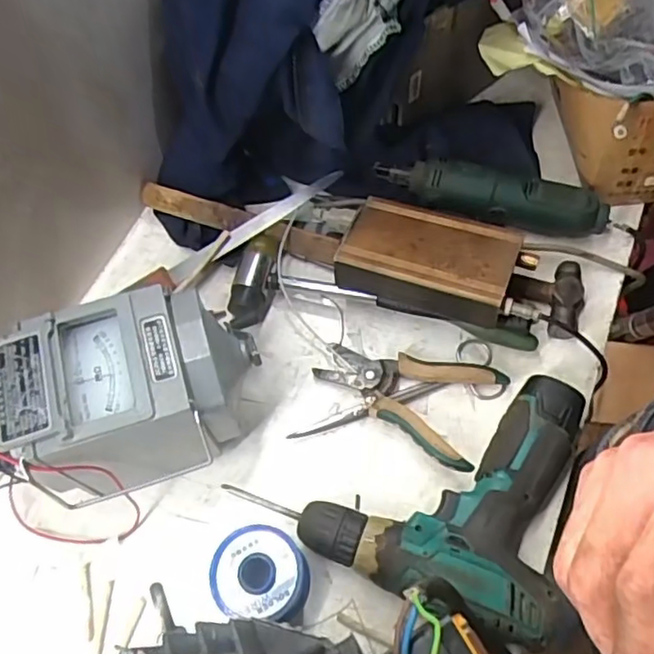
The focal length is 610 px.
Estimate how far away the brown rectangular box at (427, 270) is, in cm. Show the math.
Opposite edges: (342, 238), (508, 286)
Physical size ~ 15.2 cm
Apparent size = sqrt((508 - 342)**2 + (286 - 238)**2) = 173 px
Depth = focal length * physical size / apparent size = 610 * 15.2 / 173 = 53.6 cm
